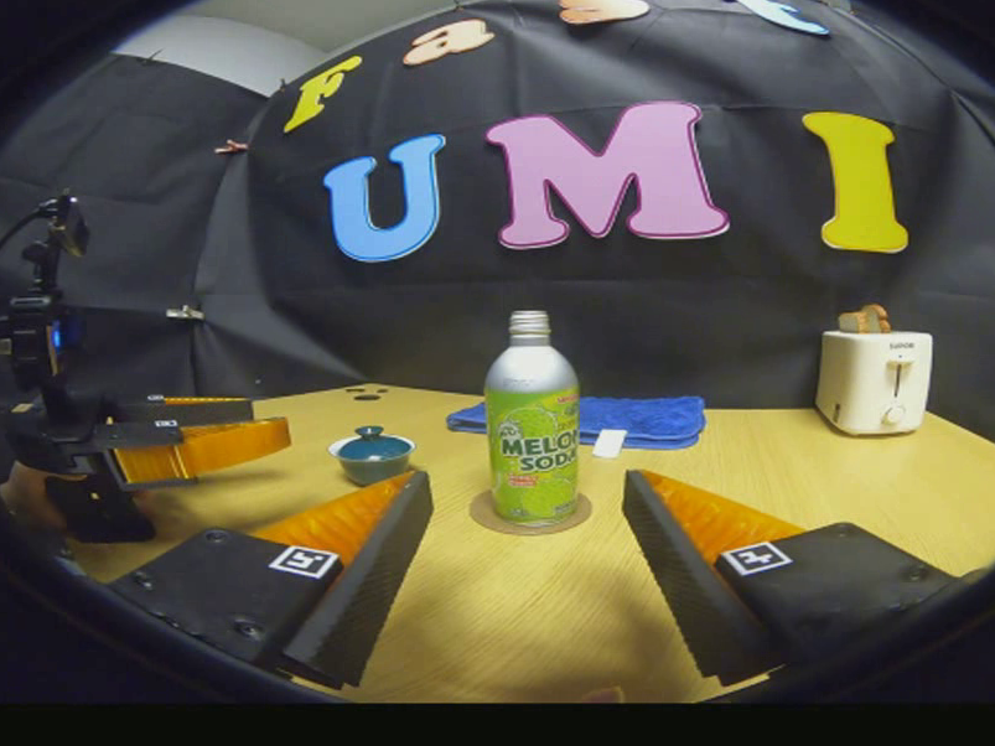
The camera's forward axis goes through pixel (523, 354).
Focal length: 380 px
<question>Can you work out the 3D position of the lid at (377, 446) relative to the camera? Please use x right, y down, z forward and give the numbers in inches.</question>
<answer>(-5.3, 3.8, 12.4)</answer>
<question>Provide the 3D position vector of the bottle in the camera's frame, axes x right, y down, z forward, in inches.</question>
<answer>(0.2, 0.8, 9.2)</answer>
